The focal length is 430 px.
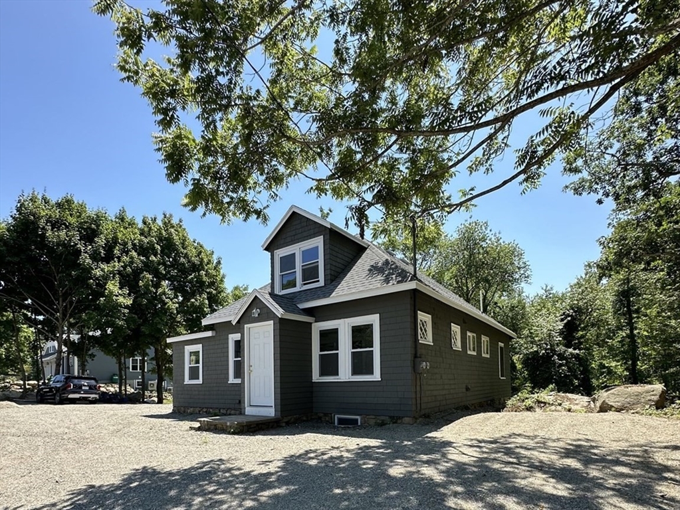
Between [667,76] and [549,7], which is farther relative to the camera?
[667,76]

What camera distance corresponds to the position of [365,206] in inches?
318

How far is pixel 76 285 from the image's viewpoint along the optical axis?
2236 centimetres

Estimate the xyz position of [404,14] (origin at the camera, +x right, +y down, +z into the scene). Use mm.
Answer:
(919, -3436, 6062)

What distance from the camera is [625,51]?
514 cm

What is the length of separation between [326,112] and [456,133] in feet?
7.35

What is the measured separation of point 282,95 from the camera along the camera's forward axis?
761 cm

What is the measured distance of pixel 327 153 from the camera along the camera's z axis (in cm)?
796

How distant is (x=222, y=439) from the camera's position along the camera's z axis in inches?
340

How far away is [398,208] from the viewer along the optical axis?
26.4ft

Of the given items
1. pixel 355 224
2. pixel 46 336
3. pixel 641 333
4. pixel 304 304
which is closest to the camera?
pixel 355 224

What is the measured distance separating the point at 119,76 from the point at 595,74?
698 centimetres

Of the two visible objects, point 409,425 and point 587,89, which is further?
point 409,425

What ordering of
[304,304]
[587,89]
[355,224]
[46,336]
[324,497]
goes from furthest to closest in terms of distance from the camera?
[46,336] > [304,304] > [355,224] > [587,89] > [324,497]

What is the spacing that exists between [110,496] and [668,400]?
1475 centimetres

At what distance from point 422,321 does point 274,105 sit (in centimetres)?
639

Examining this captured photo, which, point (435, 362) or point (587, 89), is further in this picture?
point (435, 362)

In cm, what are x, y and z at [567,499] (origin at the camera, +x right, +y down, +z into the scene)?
(231, 249, 433)

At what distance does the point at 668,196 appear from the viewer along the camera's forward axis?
10945 mm

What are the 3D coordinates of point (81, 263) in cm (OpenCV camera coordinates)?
(-1321, 42, 2172)

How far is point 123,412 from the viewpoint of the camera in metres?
14.9

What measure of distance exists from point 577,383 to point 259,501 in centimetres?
2093

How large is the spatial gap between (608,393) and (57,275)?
24836mm
